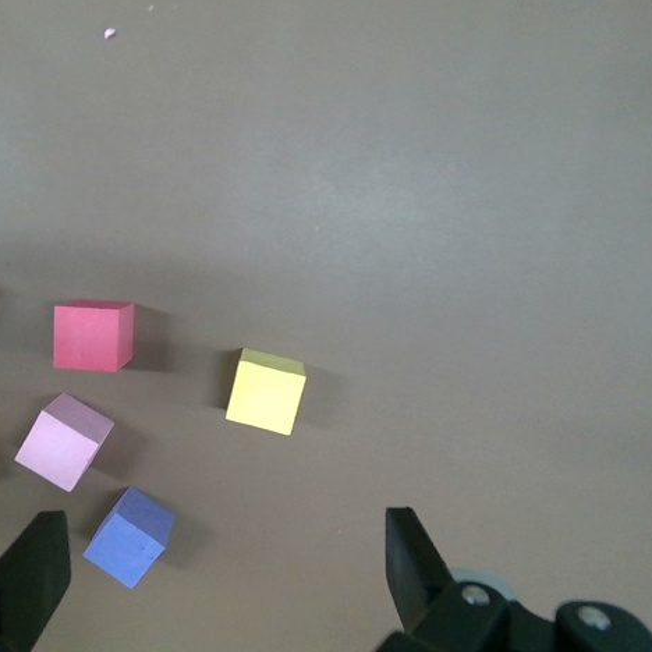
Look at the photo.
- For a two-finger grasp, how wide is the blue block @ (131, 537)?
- Roughly 63mm.
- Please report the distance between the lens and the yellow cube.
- Roughly 504mm.
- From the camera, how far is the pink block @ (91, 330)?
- Roughly 493mm.
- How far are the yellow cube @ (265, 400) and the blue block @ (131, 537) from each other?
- Roughly 192mm.
